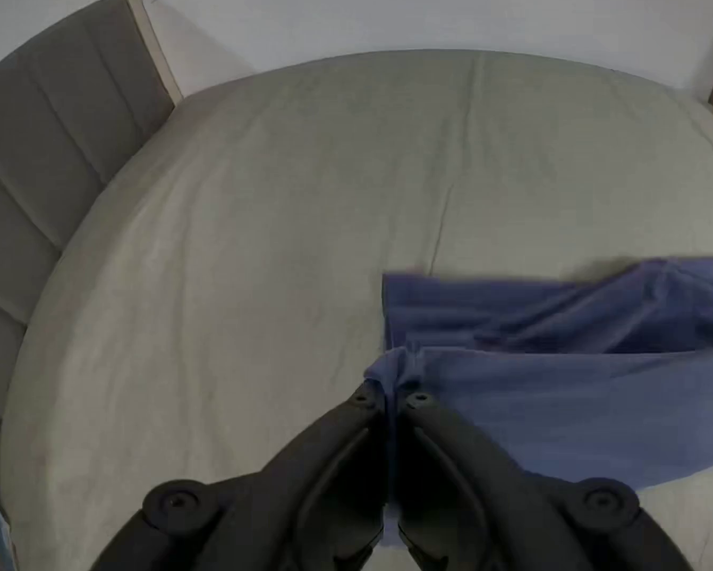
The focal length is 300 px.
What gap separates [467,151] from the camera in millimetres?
278

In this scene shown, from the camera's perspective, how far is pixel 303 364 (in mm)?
196

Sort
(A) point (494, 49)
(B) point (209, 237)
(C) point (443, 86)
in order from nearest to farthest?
(B) point (209, 237) → (C) point (443, 86) → (A) point (494, 49)

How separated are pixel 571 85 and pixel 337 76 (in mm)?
414

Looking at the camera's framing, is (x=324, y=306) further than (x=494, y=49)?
No

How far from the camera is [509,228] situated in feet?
0.721

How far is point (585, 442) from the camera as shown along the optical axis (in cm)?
13.1

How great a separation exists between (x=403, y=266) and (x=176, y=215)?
0.276 meters

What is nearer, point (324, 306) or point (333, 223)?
point (324, 306)

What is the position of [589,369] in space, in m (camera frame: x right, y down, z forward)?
(0.140, 0.055, 0.144)

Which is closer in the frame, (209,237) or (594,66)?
(209,237)

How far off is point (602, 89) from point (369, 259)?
53.5 centimetres

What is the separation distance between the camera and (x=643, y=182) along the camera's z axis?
0.216 meters

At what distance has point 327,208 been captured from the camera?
0.268m

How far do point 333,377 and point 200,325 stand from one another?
0.122 metres

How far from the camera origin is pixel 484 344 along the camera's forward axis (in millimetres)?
179

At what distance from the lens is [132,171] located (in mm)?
430

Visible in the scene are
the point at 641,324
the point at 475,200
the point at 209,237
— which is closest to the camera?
the point at 641,324

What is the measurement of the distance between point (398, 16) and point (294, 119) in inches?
13.89

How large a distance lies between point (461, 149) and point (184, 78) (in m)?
0.755

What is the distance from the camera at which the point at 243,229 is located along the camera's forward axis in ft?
0.905

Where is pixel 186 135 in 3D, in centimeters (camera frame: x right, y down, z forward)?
(-31.4, -25.8, 44.7)

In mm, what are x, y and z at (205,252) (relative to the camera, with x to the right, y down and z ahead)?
(-146, -29, 270)
